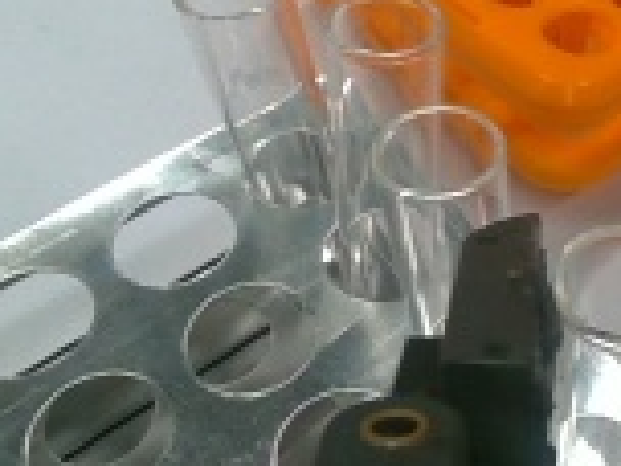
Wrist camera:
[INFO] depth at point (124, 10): 30.6 cm
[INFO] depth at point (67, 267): 14.3 cm
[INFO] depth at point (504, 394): 7.5 cm
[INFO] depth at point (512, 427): 7.6 cm
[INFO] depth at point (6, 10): 31.2 cm
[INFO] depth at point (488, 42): 20.5 cm
